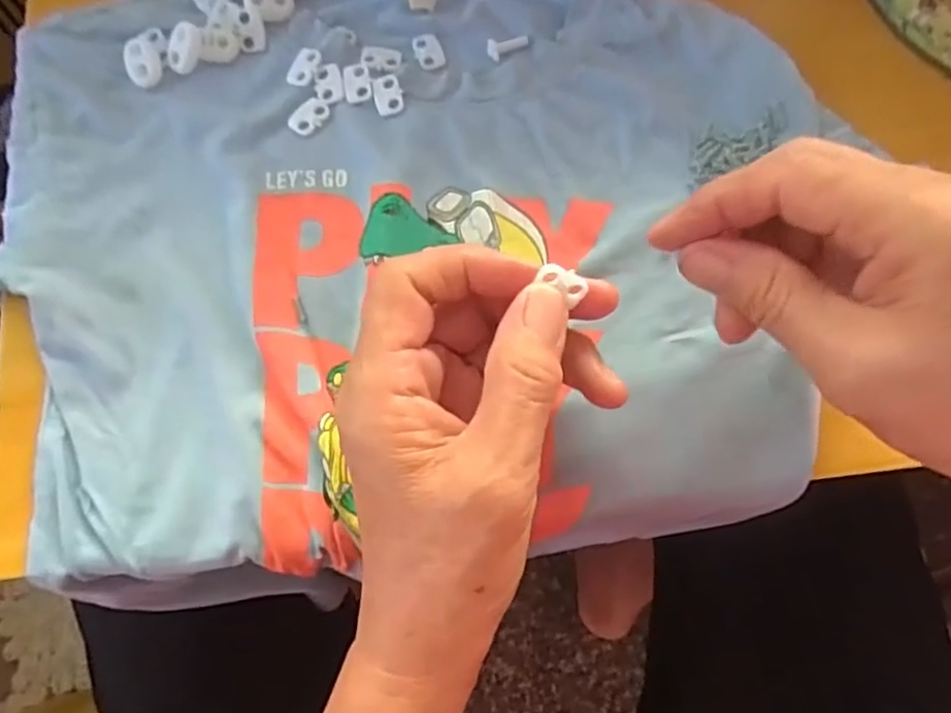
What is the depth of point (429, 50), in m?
0.312
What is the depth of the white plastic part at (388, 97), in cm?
30.5
